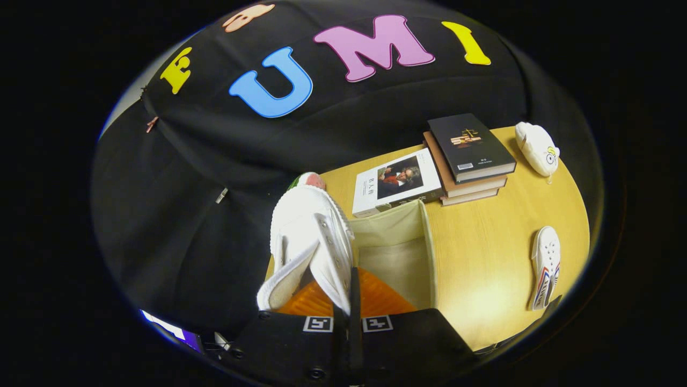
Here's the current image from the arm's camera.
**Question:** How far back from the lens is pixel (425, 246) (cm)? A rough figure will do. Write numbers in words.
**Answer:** thirty-nine centimetres

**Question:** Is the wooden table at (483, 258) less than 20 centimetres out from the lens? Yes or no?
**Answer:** no

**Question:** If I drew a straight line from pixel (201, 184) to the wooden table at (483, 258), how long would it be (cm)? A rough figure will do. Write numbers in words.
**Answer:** one hundred thirty centimetres

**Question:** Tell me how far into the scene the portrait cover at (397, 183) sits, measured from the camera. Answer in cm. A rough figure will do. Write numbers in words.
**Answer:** forty-seven centimetres

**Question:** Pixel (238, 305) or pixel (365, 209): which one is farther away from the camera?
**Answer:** pixel (238, 305)

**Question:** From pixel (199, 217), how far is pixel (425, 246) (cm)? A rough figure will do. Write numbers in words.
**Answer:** one hundred eight centimetres

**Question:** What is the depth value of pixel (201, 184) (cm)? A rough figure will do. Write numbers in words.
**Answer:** seventy-seven centimetres

